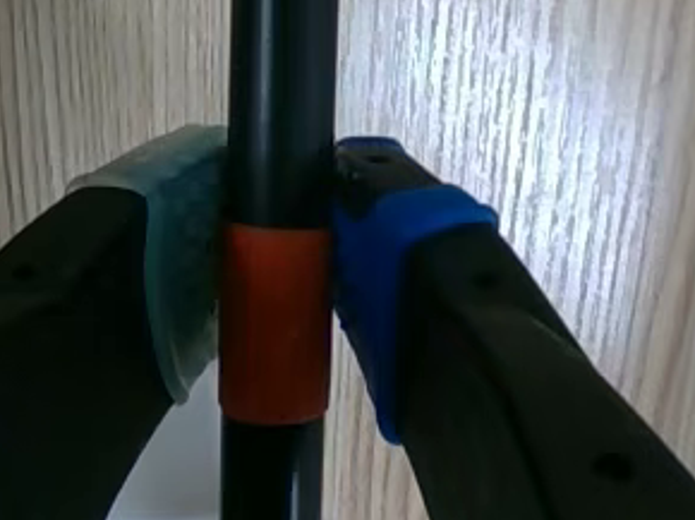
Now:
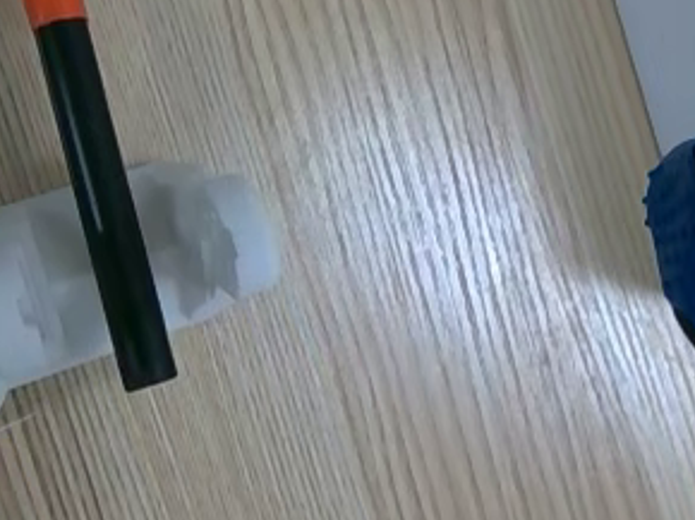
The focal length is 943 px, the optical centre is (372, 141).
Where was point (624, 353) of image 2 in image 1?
out of view
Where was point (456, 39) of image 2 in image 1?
[630, 271]
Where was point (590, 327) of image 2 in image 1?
out of view
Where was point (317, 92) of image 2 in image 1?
hidden
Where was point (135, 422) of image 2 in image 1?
out of view
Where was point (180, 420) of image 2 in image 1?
out of view
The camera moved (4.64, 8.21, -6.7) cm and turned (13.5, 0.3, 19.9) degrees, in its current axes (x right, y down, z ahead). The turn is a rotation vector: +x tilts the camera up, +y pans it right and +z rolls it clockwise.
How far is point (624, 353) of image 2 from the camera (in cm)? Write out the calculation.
In image 1: out of view, so can't triangulate
Estimated depth ≈ 27.2 cm
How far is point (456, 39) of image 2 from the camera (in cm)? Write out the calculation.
In image 1: (630, 271)
Lens distortion: small
Corrected for the turn = (630, 271) rotated by (-13.5, -0.3, -19.9) degrees = (707, 402)
Shift in y = 402 - 39 = 363 px
Pixels from centre = 402 - 141 = 261 px
Depth = (focal length * move down - pixels from centre * move ahead) / shift = (943 * 8.21 - 261 * (-6.7)) / 363 = (7742.03 - (-1748.7)) / 363 = 9490.73 / 363 = 26.1 cm
